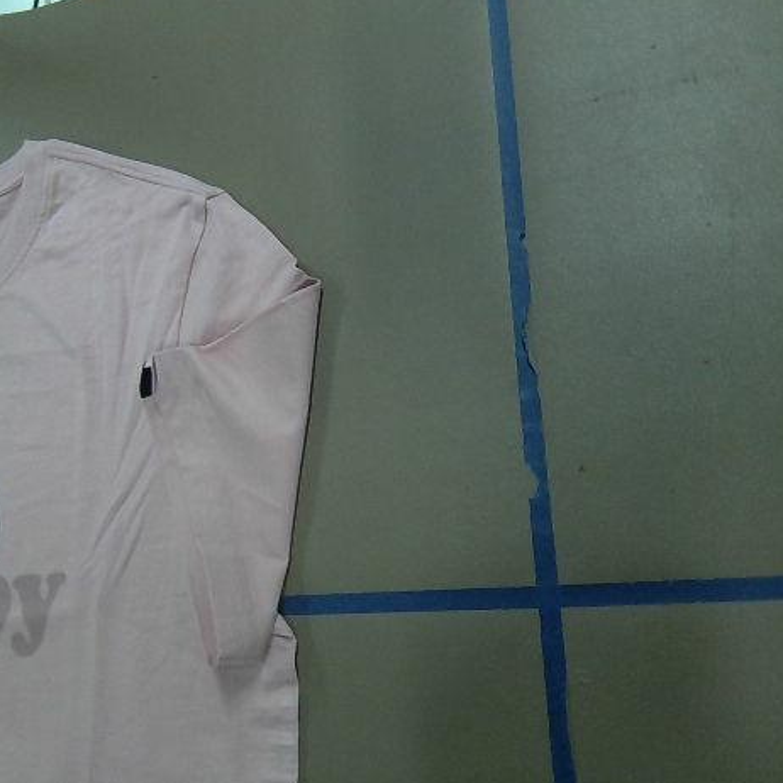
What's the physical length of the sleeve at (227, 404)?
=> 9 inches
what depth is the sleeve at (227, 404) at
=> 17 inches
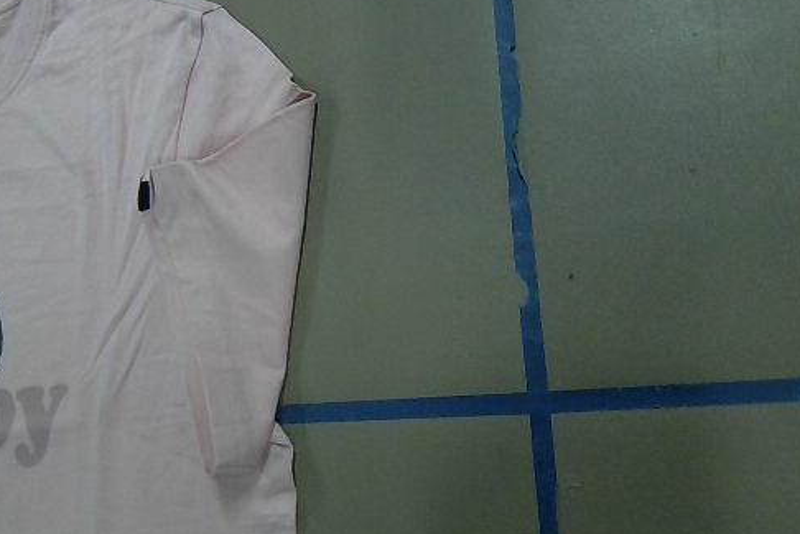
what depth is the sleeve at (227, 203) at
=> 17 inches
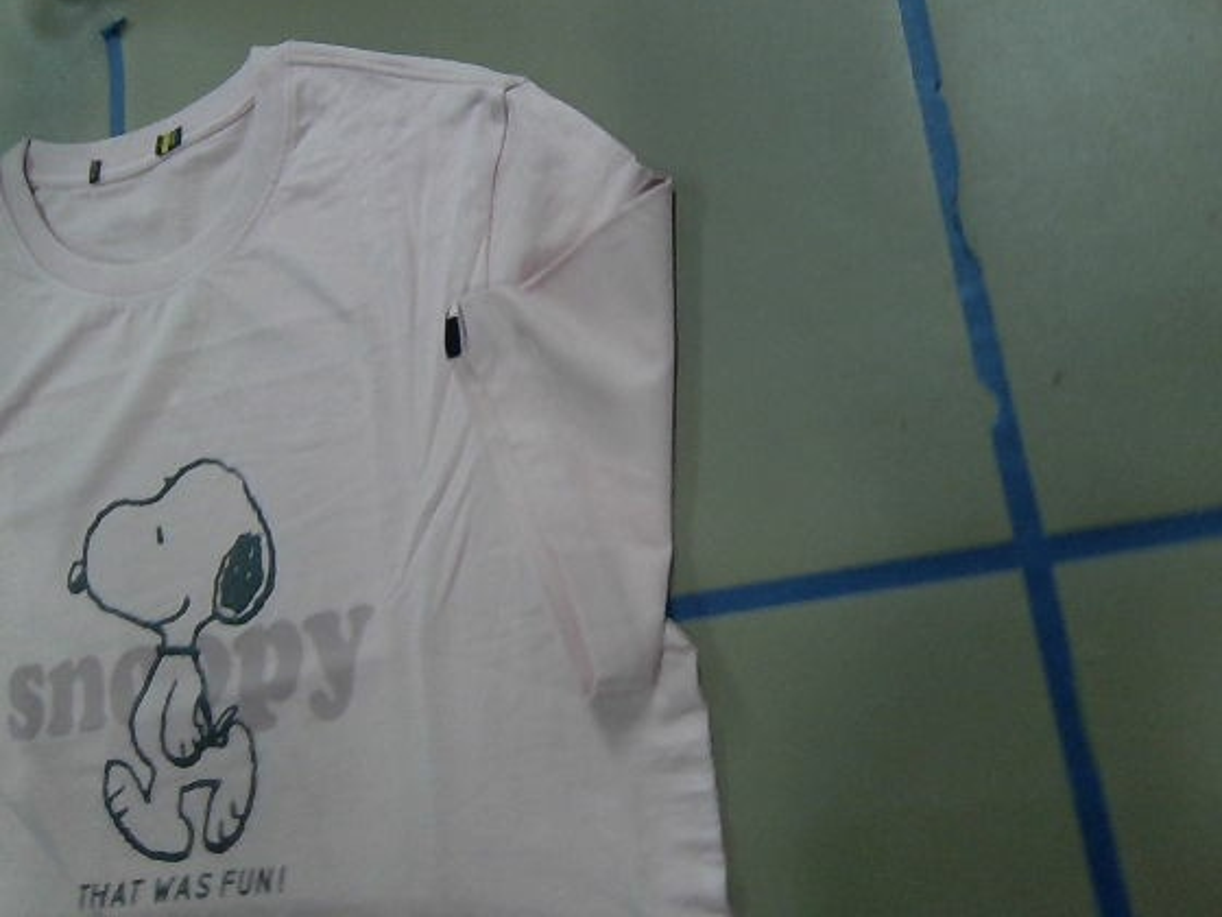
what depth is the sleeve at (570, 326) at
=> 16 inches
